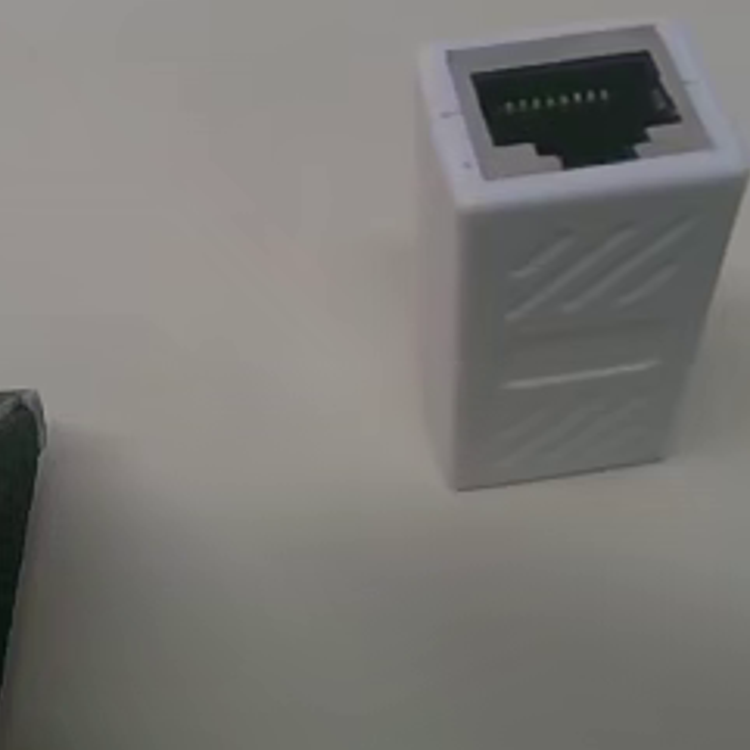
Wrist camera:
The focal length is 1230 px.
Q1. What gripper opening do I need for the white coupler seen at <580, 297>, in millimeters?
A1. 19mm

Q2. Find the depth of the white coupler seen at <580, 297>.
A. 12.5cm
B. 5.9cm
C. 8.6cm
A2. C.

